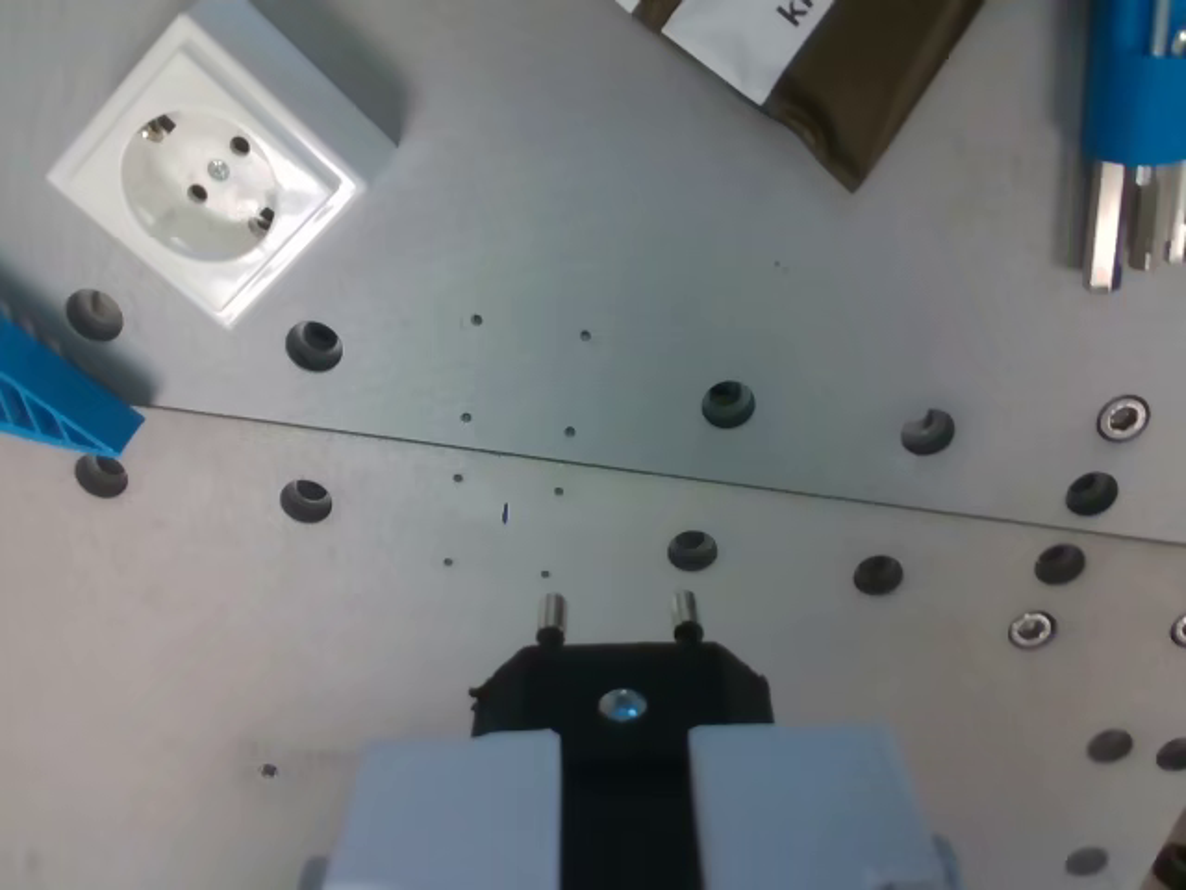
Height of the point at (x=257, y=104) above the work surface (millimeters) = 50
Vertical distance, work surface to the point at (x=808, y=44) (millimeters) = 22
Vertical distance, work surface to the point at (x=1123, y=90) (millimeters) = 19
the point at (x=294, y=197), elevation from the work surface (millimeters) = 51
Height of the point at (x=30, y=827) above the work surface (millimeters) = 0
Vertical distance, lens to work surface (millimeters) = 345
